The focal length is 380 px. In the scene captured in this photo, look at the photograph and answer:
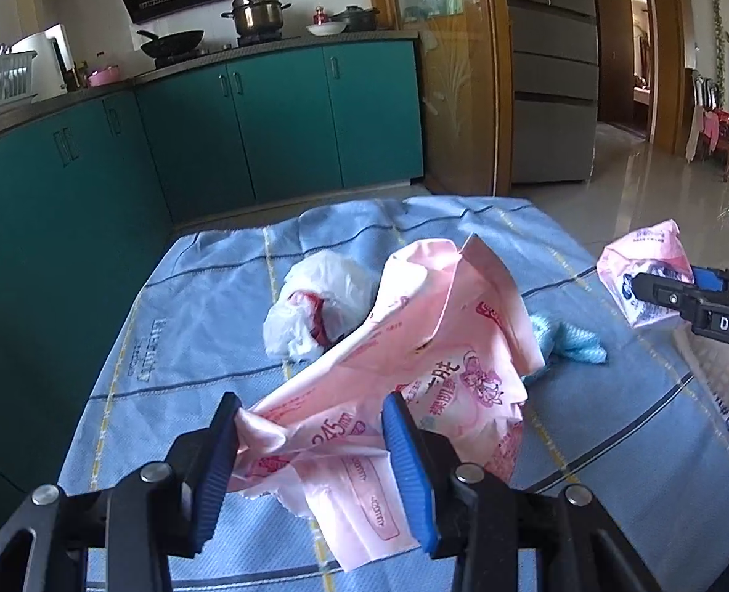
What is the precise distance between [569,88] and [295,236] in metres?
1.885

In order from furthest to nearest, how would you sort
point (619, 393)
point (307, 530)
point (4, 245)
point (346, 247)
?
point (4, 245)
point (346, 247)
point (619, 393)
point (307, 530)

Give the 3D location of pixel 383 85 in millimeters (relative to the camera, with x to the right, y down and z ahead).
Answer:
(114, -953, 1534)

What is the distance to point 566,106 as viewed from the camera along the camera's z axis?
5.237 ft

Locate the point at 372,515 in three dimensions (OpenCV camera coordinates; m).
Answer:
(0.005, 0.080, 0.123)

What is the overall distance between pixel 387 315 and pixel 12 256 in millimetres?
780

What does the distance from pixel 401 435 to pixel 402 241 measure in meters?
0.352

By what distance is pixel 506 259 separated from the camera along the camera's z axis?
395mm

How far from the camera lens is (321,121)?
156.3 cm

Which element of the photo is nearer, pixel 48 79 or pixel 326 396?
pixel 326 396

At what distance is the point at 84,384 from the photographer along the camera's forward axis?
0.688m

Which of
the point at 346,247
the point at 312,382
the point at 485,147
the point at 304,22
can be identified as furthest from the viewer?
the point at 304,22

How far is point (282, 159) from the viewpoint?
161.7 centimetres

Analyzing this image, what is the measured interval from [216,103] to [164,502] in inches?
66.53

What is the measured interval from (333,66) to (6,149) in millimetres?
1330

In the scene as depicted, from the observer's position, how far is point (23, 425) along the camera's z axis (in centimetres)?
44.4

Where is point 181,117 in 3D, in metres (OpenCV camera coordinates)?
(-0.765, -0.790, 1.373)

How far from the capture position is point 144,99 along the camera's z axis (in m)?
1.271

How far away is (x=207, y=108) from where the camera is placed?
1.386 meters

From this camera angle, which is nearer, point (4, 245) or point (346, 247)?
point (346, 247)

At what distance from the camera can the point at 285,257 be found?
0.417 metres

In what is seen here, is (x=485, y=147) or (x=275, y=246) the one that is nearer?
(x=275, y=246)

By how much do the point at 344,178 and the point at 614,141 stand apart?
2925 mm
